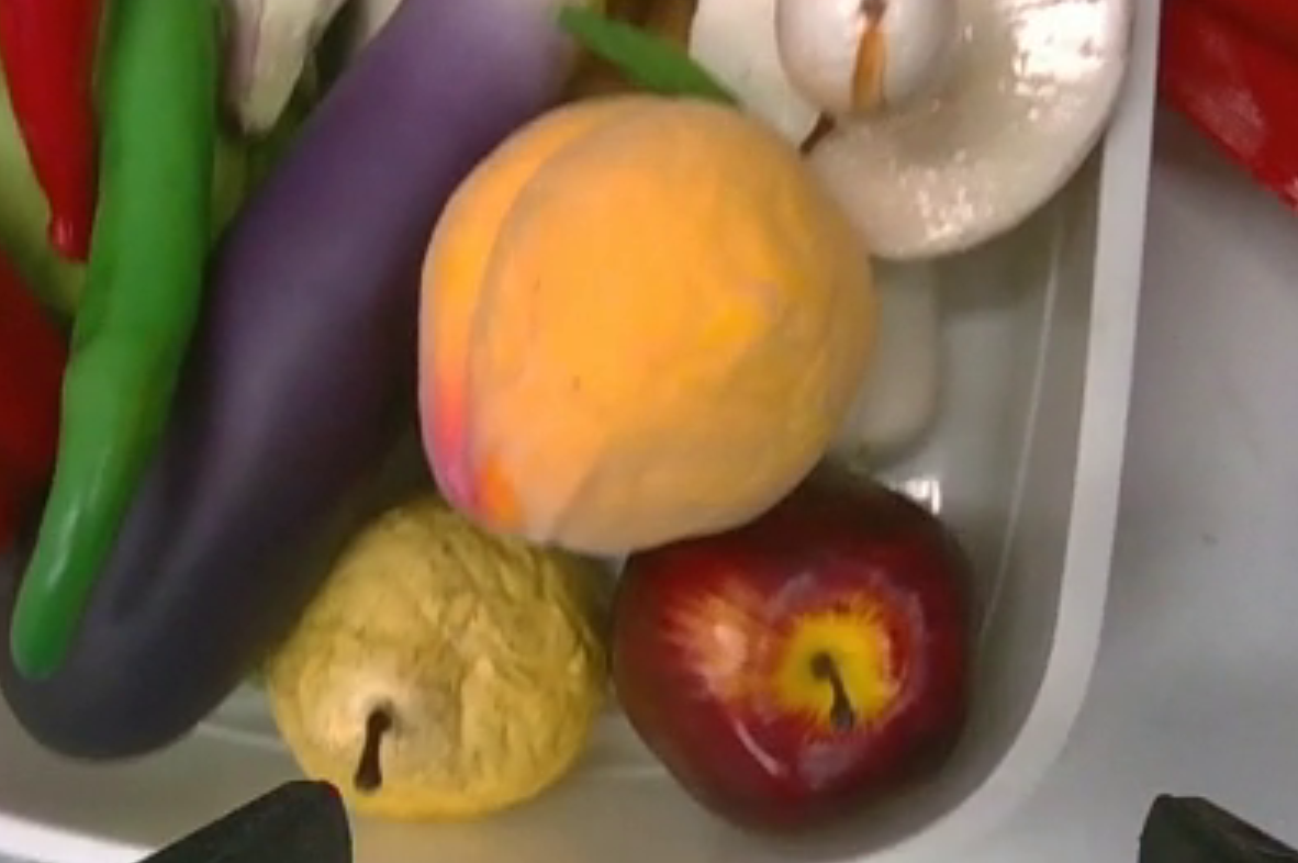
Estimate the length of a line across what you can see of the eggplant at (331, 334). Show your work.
True span ≈ 16.7 cm
Endpoints: (24, 725), (568, 34)
Apparent span = √((568 − 24)² + (725 − 34)²) = 879 px
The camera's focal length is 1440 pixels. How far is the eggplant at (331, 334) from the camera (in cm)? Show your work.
Distance from the camera = focal length × true span ÷ apparent span = 1440 × 16.7 ÷ 879 = 27.4 cm
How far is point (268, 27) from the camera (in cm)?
26.3
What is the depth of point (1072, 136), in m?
0.249
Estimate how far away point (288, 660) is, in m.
0.288
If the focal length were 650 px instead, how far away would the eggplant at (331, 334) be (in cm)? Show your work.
Distance from the camera = focal length × true span ÷ apparent span = 650 × 16.7 ÷ 879 = 12.3 cm
